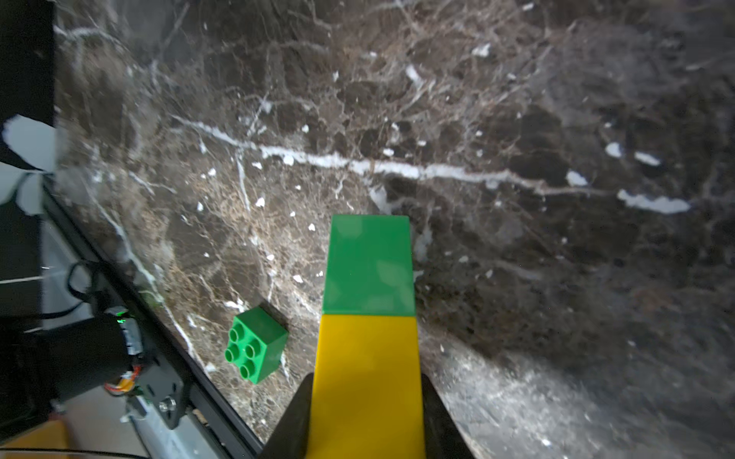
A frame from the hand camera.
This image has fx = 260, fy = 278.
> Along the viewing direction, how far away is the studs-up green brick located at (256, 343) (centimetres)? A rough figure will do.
16 cm, roughly.
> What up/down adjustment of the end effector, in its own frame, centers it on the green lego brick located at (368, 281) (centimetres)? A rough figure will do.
You'd move 3 cm up.
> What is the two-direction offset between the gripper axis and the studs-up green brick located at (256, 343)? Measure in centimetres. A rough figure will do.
Move 7 cm left and 4 cm down.
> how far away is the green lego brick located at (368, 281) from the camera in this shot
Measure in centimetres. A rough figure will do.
About 9 cm from the camera.
